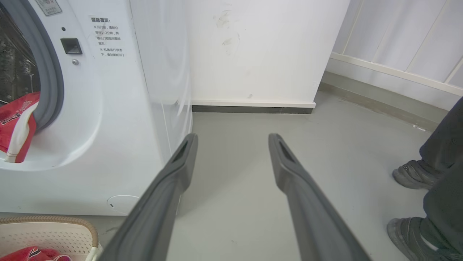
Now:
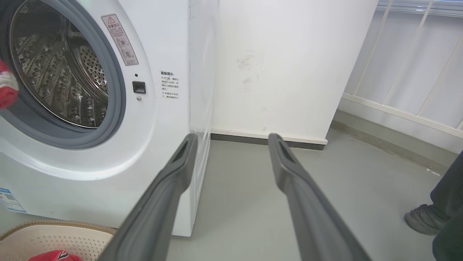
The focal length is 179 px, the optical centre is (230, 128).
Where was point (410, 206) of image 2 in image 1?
[398, 162]
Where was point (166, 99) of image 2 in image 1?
[108, 58]
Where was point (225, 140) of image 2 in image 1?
[209, 112]
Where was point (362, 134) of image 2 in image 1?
[350, 94]
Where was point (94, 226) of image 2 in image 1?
[62, 219]
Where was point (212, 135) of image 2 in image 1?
[193, 107]
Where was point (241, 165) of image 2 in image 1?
[227, 137]
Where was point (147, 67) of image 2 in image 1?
[73, 14]
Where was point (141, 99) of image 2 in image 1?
[78, 63]
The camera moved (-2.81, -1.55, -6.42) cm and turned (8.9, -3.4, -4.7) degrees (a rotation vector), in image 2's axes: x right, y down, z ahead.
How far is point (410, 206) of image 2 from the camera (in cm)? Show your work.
Match in image 1: (398, 162)
Lens distortion: too large to triangulate
Depth ≈ 77.6 cm
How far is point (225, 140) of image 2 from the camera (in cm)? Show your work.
Match in image 1: (209, 112)
Lens distortion: small
Corrected for the turn = (209, 112) rotated by (-8.9, 3.4, 4.7) degrees = (220, 139)
Disparity in x = 220 - 225 = -5 px, too small to triangulate
Depth ≈ 108.5 cm
